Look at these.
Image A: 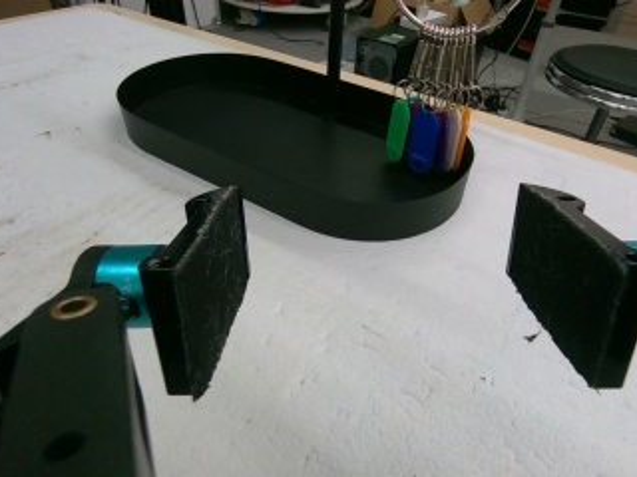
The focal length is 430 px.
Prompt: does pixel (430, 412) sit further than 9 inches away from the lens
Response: nope

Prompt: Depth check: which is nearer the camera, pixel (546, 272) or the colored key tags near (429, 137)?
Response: pixel (546, 272)

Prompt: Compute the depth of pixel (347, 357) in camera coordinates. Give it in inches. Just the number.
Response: 8.0

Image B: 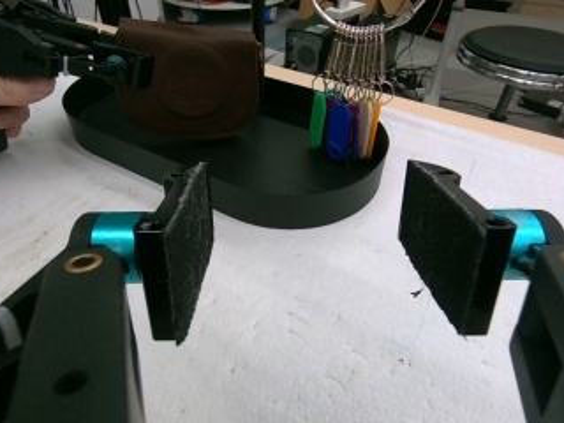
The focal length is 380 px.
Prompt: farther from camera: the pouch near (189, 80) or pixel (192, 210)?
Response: pouch near (189, 80)

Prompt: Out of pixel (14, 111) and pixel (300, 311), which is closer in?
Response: pixel (300, 311)

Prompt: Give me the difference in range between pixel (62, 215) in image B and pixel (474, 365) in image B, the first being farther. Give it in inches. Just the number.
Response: 2.8

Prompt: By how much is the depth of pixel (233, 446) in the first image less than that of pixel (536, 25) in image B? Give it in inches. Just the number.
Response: 49.0

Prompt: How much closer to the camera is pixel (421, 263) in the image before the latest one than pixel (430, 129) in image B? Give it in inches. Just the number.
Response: 4.3

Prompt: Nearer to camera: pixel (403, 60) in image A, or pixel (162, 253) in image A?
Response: pixel (162, 253) in image A

